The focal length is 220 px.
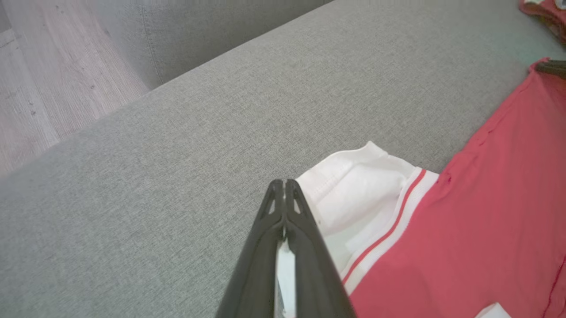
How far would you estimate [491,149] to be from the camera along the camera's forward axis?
0.635 feet

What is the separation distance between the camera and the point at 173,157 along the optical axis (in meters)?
0.176

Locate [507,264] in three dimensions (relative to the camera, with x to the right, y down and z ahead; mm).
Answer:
(174, 75, 156)

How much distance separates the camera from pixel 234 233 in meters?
0.161

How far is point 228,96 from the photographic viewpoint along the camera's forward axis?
0.666 ft

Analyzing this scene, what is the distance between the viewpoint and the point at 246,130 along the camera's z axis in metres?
0.190

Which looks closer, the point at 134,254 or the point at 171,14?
the point at 134,254

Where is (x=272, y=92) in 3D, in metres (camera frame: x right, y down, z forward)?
(-0.010, -0.073, 0.207)

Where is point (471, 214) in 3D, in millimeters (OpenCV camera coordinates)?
(153, 38, 170)

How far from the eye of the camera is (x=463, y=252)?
158 millimetres

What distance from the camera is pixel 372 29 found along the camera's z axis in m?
0.253

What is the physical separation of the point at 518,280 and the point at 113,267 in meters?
0.300

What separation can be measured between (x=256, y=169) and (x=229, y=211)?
0.039 m

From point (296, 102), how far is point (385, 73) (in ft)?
0.352

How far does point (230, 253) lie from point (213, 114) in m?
0.120

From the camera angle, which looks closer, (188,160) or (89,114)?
(188,160)

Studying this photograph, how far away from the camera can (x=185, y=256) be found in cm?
15.3

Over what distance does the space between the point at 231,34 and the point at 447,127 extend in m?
0.349

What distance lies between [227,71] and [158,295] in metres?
0.202

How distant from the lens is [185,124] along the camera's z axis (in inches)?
7.44

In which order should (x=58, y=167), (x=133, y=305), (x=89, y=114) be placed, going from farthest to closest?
(x=89, y=114) > (x=58, y=167) > (x=133, y=305)

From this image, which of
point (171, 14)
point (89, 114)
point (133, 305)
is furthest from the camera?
point (89, 114)

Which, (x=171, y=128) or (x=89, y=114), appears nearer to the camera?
(x=171, y=128)
